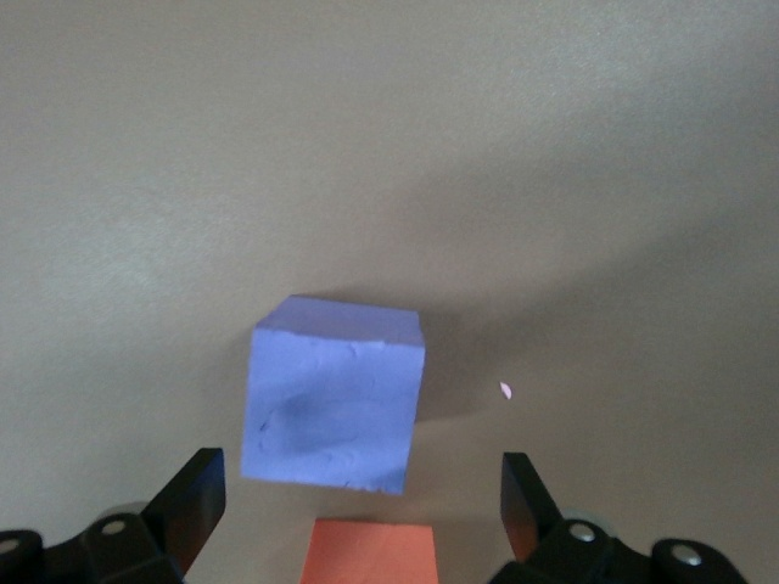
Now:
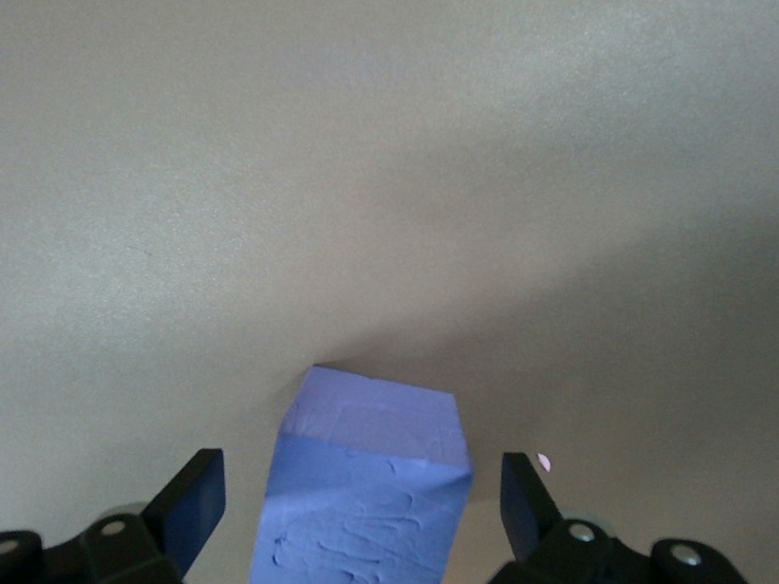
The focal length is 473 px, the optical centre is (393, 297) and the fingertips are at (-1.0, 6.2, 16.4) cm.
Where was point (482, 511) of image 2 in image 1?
[446, 427]
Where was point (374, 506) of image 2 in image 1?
[342, 390]
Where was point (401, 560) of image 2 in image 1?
[370, 438]
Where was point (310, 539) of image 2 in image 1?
[291, 424]
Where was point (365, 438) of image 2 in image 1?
[330, 331]
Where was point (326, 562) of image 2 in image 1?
[306, 444]
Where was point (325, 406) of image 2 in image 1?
[297, 316]
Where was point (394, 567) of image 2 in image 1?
[366, 445]
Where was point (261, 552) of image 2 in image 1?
[249, 440]
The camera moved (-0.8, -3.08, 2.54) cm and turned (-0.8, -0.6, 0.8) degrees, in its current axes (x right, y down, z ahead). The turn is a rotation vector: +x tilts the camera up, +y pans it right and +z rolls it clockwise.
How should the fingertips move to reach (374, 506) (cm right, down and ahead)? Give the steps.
Match in image 1: (342, 390)
Lens distortion: small
Without the rotation = (342, 390) rotated by (0.8, 0.6, -0.8) degrees = (348, 384)
Parallax in y = 384 - 506 = -122 px
Pixels from centre = 384 - 297 = 87 px
Depth = (focal length * move down - pixels from centre * move ahead) / parallax = (473 * (-3.08) - 87 * 2.54) / (-122) = (-1456.84 - 220.98) / (-122) = -1677.82 / (-122) = 13.8 cm
Right of the camera = (x - centre x) * depth / focal length = (374 - 393) * 13.8 / 473 = -0.6 cm
Down from the camera = (y - centre y) * depth / focal length = (506 - 297) * 13.8 / 473 = 6.1 cm
Offset = (right, down, depth) - fingertips = (-0.6, 6.1, 13.8) - (-1.0, 6.2, 16.4) = (0.4, -0.1, -2.6) cm
Between the fingers? maybe
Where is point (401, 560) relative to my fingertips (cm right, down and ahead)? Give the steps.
Match in image 1: (370, 438)
Lens distortion: small
Without the rotation = (370, 438) rotated by (0.8, 0.6, -0.8) degrees = (377, 431)
Parallax in y = 431 - 560 = -129 px
Pixels from centre = 431 - 297 = 134 px
Depth = (focal length * move down - pixels from centre * move ahead) / parallax = (473 * (-3.08) - 134 * 2.54) / (-129) = (-1456.84 - 340.36) / (-129) = -1797.2 / (-129) = 13.9 cm
Right of the camera = (x - centre x) * depth / focal length = (401 - 393) * 13.9 / 473 = 0.2 cm
Down from the camera = (y - centre y) * depth / focal length = (560 - 297) * 13.9 / 473 = 7.7 cm
Offset = (right, down, depth) - fingertips = (0.2, 7.7, 13.9) - (-1.0, 6.2, 16.4) = (1.2, 1.5, -2.5) cm
Between the fingers? maybe
